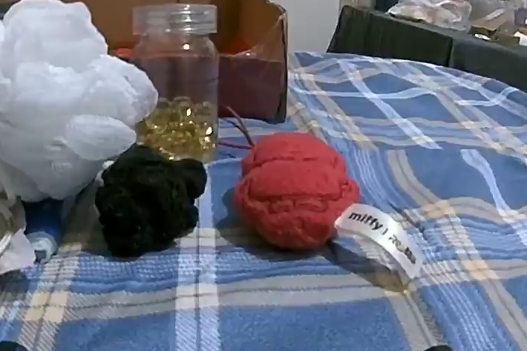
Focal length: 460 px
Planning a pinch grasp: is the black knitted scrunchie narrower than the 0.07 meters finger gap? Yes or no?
Yes
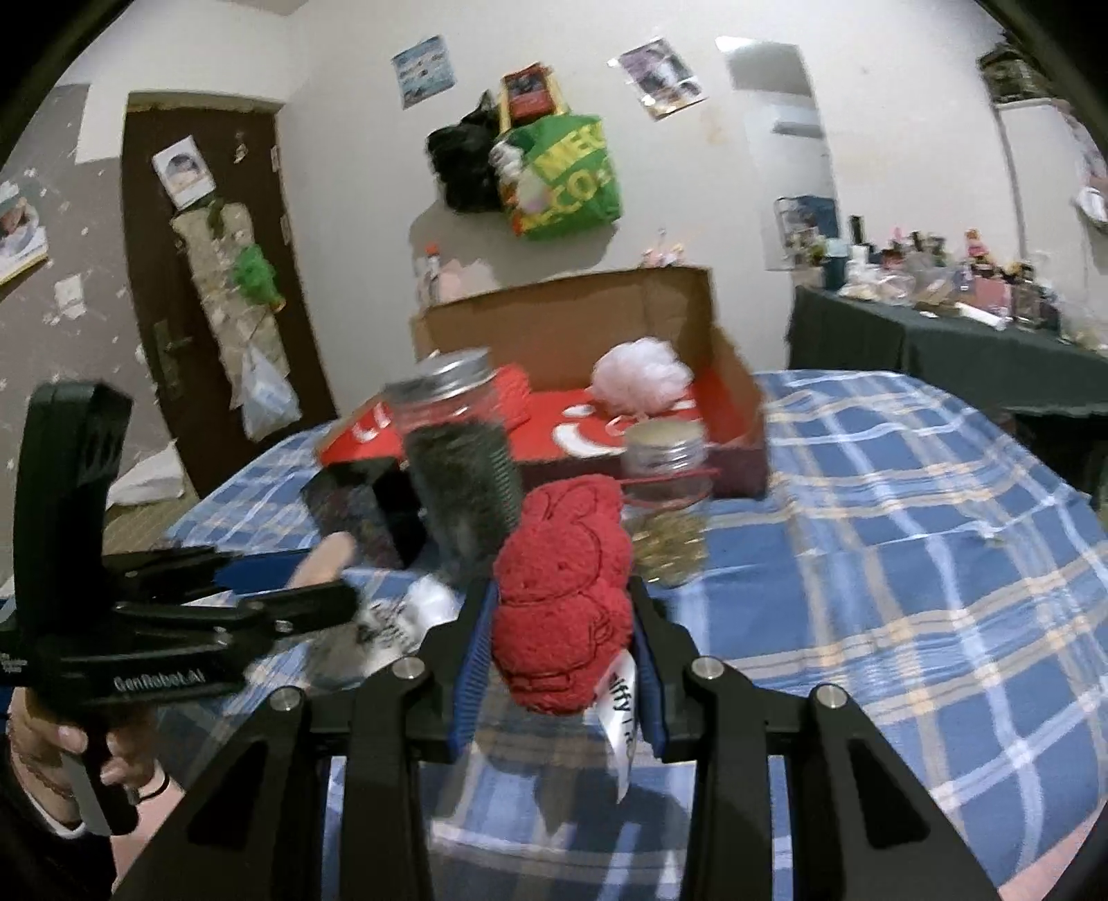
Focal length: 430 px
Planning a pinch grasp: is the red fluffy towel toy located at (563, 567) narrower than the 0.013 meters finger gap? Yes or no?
No
